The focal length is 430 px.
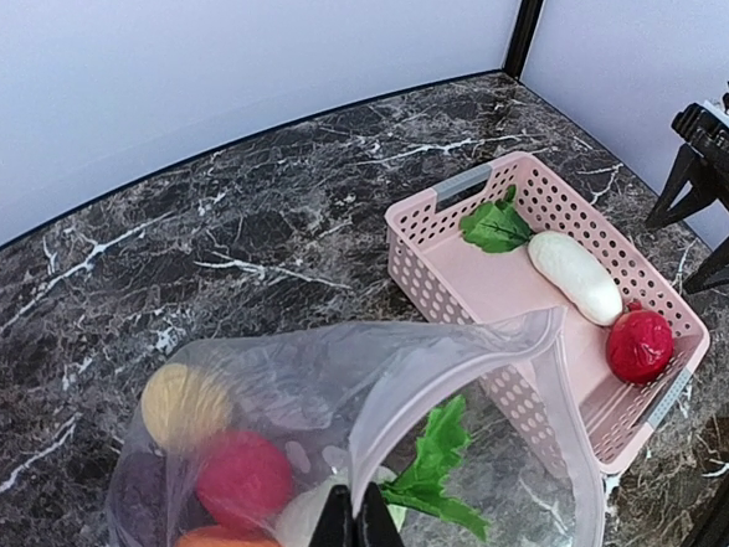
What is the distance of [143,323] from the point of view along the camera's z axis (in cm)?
38.7

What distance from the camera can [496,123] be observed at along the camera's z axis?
2.048 feet

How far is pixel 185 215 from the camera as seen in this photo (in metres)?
0.472

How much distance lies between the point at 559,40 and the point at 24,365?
0.968m

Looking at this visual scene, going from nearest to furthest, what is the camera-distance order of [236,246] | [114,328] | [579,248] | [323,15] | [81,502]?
[81,502], [114,328], [579,248], [236,246], [323,15]

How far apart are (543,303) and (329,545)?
413 millimetres

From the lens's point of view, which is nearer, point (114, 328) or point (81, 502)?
point (81, 502)

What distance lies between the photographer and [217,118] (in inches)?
21.21

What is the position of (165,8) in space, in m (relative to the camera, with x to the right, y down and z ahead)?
(-0.224, -0.306, 0.386)

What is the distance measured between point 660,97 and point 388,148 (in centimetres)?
47.5

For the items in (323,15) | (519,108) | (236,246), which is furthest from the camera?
(519,108)

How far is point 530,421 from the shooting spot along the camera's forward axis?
32.3 cm

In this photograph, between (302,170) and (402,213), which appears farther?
(302,170)

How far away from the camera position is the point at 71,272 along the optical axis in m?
0.414

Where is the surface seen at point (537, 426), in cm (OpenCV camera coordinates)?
(14.3, 12.5, 31.8)

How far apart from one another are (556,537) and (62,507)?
1.425ft

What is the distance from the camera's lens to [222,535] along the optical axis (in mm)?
223

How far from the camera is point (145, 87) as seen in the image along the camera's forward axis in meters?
0.443

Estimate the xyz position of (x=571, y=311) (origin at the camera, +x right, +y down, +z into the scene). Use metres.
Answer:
(0.225, 0.041, 0.424)

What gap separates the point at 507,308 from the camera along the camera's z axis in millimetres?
424

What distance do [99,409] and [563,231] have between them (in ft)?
1.703

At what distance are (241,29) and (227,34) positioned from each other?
0.062 feet
